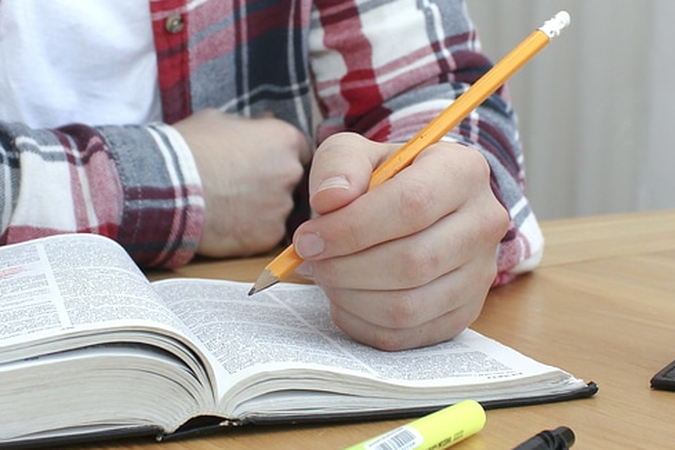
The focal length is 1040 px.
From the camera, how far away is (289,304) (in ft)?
2.15

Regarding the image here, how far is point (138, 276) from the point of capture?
0.57 m

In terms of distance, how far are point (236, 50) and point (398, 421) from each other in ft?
2.08

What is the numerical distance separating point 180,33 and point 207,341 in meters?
0.52

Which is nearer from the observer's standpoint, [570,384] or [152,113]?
[570,384]

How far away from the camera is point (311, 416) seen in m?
0.47

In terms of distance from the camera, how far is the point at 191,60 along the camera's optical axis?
1008mm

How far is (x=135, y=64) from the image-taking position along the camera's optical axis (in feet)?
3.31

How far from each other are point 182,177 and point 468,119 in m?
0.23

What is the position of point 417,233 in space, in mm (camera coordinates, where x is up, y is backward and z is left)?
(-5, -590, -45)

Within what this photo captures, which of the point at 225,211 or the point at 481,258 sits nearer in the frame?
the point at 481,258

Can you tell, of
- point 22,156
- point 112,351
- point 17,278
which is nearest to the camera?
point 112,351

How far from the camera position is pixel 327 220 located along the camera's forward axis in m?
0.57

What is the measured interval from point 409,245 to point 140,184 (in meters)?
0.28

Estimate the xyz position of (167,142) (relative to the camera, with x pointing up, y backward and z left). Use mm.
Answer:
(65, -820, 135)

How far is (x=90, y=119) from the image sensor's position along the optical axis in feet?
3.27

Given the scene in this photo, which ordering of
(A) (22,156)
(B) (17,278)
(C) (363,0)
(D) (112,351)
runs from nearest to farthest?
(D) (112,351), (B) (17,278), (A) (22,156), (C) (363,0)

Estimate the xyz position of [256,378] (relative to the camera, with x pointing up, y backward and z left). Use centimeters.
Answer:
(-7, -47, 4)

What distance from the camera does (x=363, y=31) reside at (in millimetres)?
994

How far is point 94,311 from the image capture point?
0.47 metres

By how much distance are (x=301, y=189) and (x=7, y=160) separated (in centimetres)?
30

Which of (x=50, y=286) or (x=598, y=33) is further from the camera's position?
(x=598, y=33)

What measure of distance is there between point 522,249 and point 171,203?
266 millimetres
